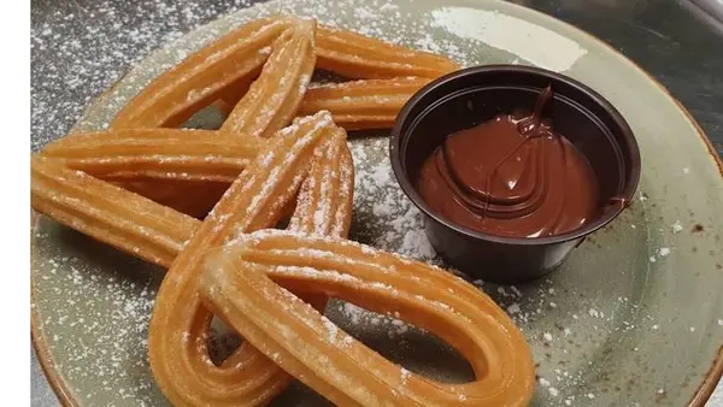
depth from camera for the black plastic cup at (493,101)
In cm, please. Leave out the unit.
35.4

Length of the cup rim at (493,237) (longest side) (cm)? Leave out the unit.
6.9

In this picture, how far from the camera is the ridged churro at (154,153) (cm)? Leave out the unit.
34.1

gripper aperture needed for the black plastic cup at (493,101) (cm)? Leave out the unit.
7.2

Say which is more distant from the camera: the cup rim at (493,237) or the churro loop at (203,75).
churro loop

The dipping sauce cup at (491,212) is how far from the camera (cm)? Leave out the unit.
32.6

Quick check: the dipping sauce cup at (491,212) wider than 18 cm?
no

